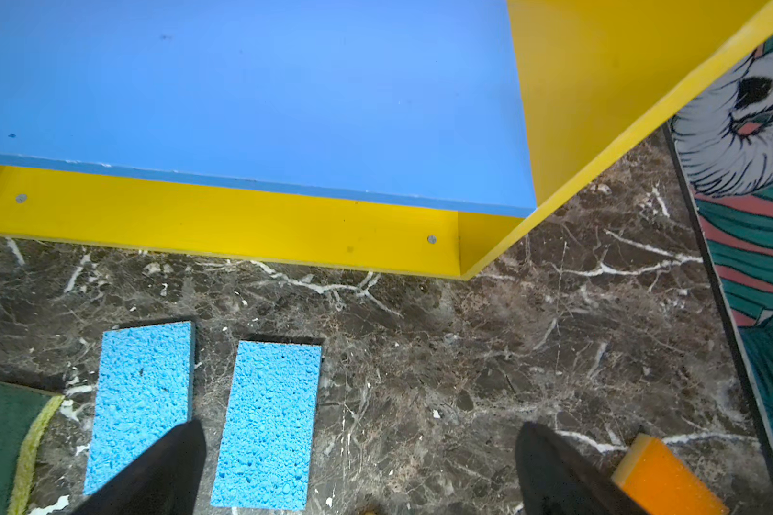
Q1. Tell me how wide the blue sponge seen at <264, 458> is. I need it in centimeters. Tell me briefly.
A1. About 7.4 centimeters, judging by the image.

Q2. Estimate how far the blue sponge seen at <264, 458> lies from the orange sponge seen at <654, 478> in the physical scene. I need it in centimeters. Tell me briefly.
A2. I get 33.4 centimeters.

